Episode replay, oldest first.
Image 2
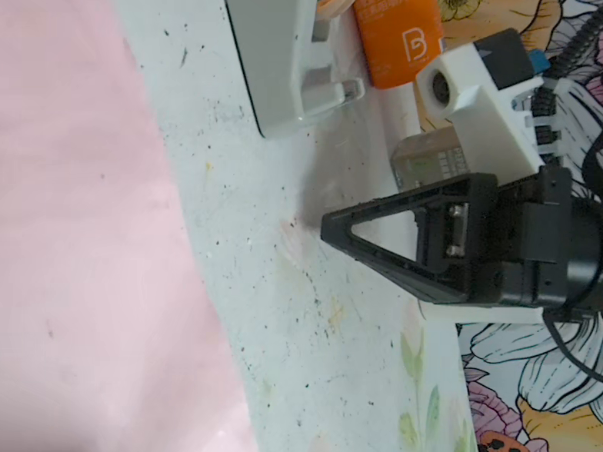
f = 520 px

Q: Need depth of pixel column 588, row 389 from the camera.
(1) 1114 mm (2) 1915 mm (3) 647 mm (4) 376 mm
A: 3
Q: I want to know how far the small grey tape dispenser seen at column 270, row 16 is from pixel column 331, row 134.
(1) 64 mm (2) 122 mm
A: 2
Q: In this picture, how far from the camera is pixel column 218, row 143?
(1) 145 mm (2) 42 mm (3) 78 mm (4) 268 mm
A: 4
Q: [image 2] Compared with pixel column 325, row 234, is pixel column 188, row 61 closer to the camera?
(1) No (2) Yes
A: 2
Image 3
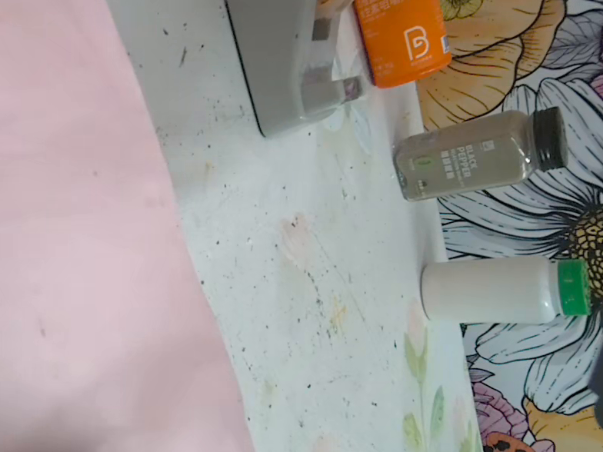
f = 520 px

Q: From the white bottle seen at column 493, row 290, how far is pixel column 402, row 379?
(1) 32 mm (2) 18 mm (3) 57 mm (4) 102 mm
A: 4
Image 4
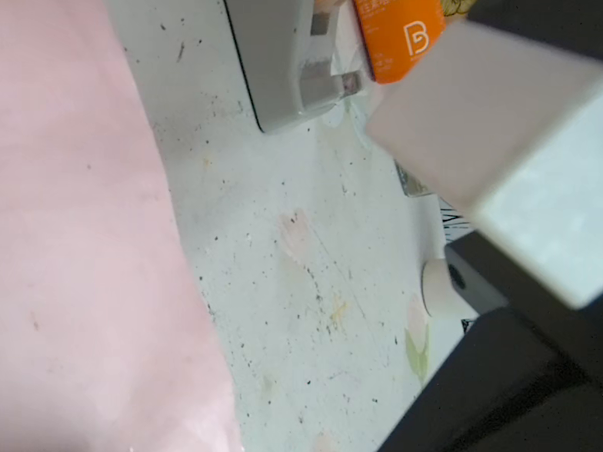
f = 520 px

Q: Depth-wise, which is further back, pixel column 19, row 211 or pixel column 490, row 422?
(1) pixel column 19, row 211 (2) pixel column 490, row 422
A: 2
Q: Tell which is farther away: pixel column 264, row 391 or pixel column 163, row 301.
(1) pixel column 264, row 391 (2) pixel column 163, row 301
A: 1
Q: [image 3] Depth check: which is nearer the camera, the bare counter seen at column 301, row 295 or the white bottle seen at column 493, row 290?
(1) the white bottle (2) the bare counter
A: 2
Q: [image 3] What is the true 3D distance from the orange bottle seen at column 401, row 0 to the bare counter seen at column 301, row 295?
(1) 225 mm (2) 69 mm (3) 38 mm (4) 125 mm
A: 1
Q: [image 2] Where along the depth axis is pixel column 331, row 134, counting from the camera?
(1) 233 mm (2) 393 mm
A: 2
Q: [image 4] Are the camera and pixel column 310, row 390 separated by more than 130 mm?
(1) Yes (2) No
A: 1
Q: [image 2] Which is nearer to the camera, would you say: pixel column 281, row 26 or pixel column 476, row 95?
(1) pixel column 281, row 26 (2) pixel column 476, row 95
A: 1
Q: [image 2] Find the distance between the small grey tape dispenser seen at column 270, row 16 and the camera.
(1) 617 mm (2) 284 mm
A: 2
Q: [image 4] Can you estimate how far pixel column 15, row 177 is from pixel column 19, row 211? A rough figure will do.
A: 5 mm
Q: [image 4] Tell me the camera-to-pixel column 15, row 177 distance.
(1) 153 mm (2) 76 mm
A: 2
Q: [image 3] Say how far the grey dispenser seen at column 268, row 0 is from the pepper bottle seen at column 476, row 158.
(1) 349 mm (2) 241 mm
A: 2
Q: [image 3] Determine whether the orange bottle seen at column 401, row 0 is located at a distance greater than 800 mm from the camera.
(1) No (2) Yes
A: 1
